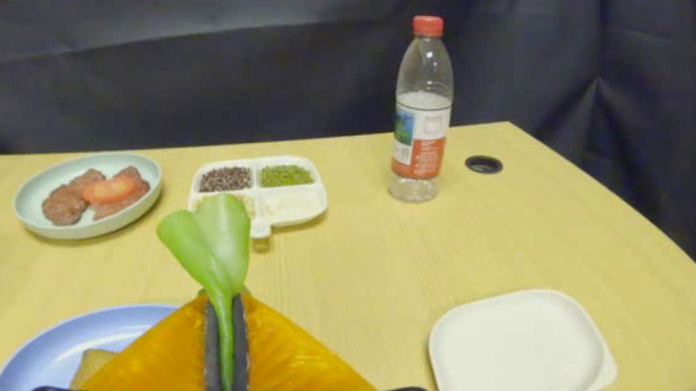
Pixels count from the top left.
The point at [98, 158] sits 499 millimetres from the camera.
The point at [436, 54] sits 384 millimetres from the camera.
The point at [304, 154] sits 592 millimetres from the camera.
